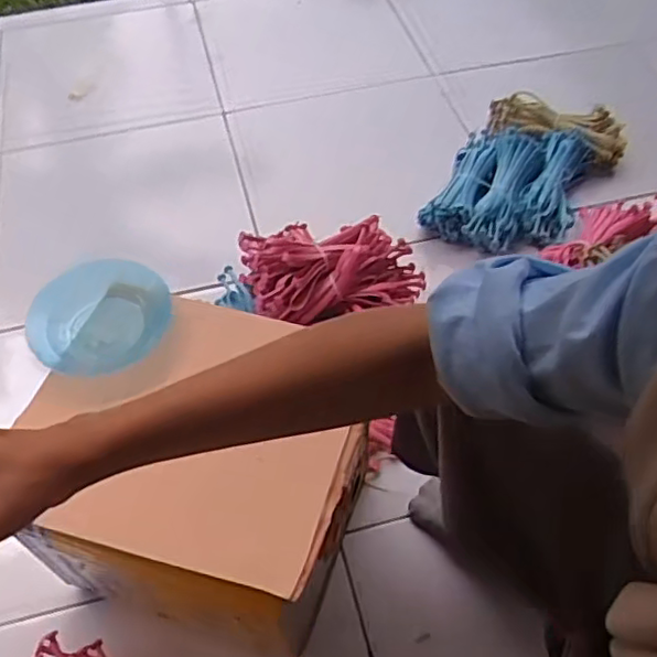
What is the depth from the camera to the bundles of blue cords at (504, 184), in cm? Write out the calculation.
Opposite edges: (418, 211), (574, 211)
Actual size parallel to the image plane ≈ 23.4 cm
Apparent size = 574 − 418 = 156 px
Focal length ≈ 690 px
Distance from the camera = focal length × actual size / apparent size = 690 × 23.4 / 156 = 103.5 cm
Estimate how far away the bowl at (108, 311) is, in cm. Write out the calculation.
Opposite edges: (26, 315), (172, 315)
Actual size parallel to the image plane ≈ 13.6 cm
Apparent size = 172 − 26 = 146 px
Distance from the camera = focal length × actual size / apparent size = 690 × 13.6 / 146 = 64.3 cm
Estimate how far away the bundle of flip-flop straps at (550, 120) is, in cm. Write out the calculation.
Opposite edges: (491, 101), (626, 145)
Actual size parallel to the image plane ≈ 23.1 cm
Apparent size = √((626 − 491)² + (145 − 101)²) = 142 px
Distance from the camera = focal length × actual size / apparent size = 690 × 23.1 / 142 = 112.2 cm
